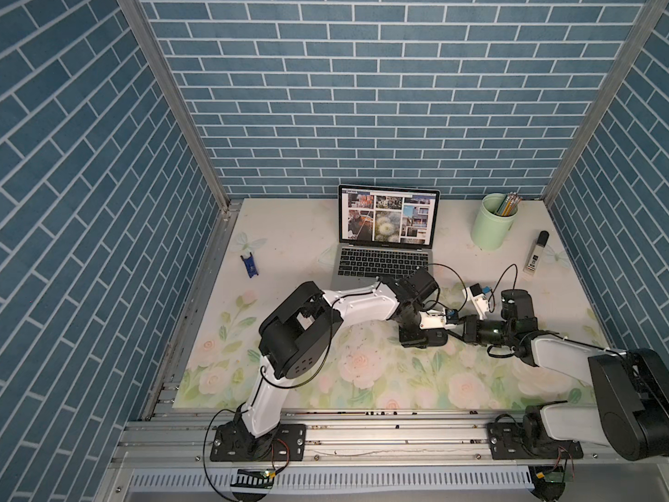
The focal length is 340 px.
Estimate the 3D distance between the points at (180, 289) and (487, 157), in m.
1.041
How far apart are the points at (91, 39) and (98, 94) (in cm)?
10.3
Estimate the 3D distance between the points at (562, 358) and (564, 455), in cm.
31.7
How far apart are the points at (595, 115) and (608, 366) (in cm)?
80.0
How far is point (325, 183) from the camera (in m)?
1.209
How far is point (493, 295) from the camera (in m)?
0.830
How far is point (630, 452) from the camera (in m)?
0.428
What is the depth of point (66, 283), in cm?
61.9
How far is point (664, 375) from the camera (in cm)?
46.2
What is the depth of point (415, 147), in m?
1.088
